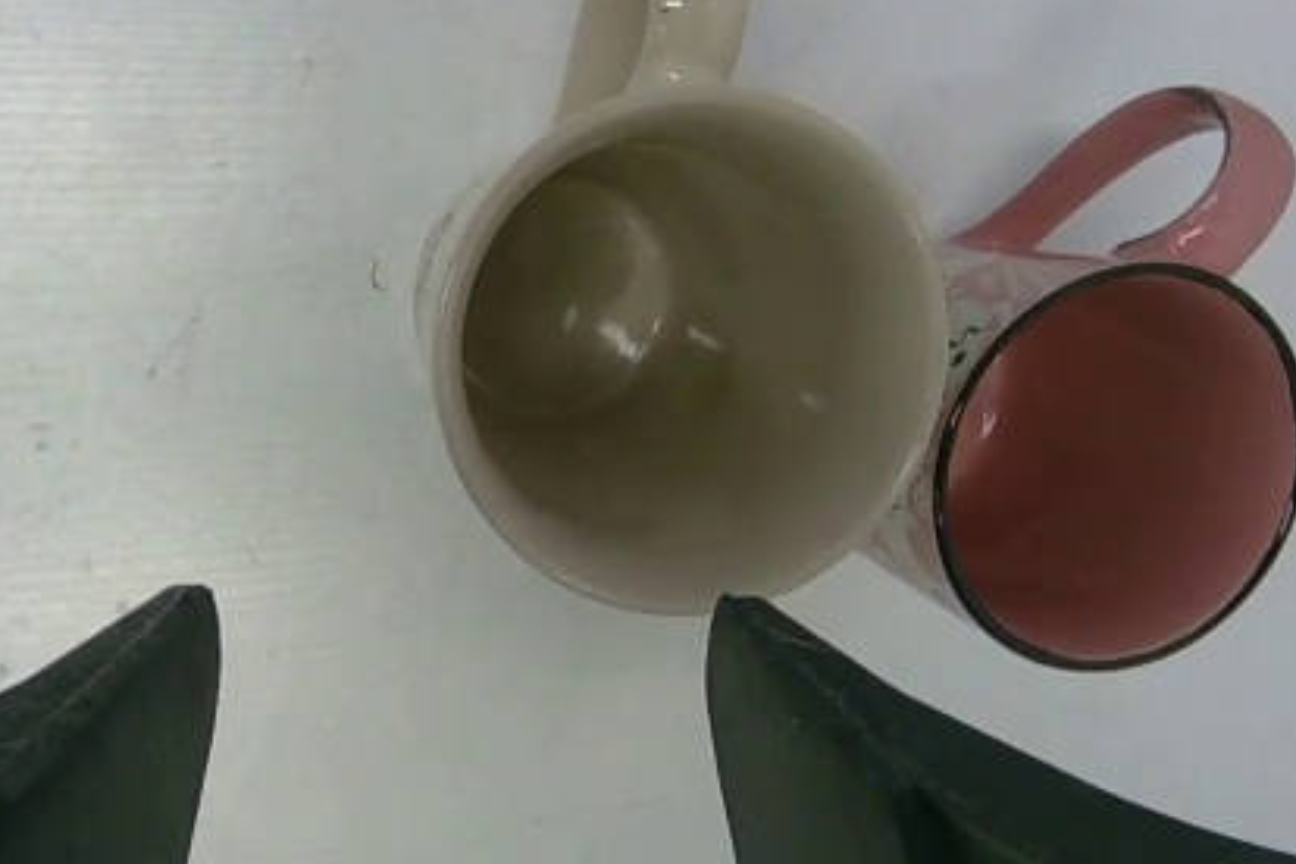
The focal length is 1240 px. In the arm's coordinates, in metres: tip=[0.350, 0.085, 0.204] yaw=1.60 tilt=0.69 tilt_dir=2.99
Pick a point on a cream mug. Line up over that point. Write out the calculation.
Cream mug: pixel (684, 324)
Going straight down, the gripper lands at: (364, 387)
Offset right in the image ≈ 0.087 m
Offset up in the image ≈ 0.018 m
Image right, in the arm's axes = (cos(yaw), sin(yaw)) = (cos(1.60), sin(1.60)) = (-0.029, 1.000)
Image up, in the arm's axes = (-sin(yaw), cos(yaw)) = (-1.000, -0.029)
Move = offset right · image right + offset up · image up = 0.087 · (-0.029, 1.000) + 0.018 · (-1.000, -0.029) = (-0.021, 0.086) m
Target = tip + move = (0.350, 0.085) + (-0.021, 0.086) = (0.329, 0.171) m
Distance to move = √((-0.021)² + 0.086²) = 0.089 m
Lined up already (within 0.02 m)? 0.089 ≥ 0.02, so no
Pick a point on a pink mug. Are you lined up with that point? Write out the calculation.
Pink mug: pixel (1106, 486)
Going straight down, the gripper lands at: (364, 387)
Offset right in the image ≈ 0.185 m
Offset up in the image ≈ -0.019 m
Image right, in the arm's axes = (cos(yaw), sin(yaw)) = (cos(1.60), sin(1.60)) = (-0.029, 1.000)
Image up, in the arm's axes = (-sin(yaw), cos(yaw)) = (-1.000, -0.029)
Move = offset right · image right + offset up · image up = 0.185 · (-0.029, 1.000) + (-0.019) · (-1.000, -0.029) = (0.014, 0.186) m
Target = tip + move = (0.350, 0.085) + (0.014, 0.186) = (0.364, 0.271) m
Distance to move = √(0.014² + 0.186²) = 0.187 m
Lined up (within 0.02 m)? 0.187 ≥ 0.02, so no
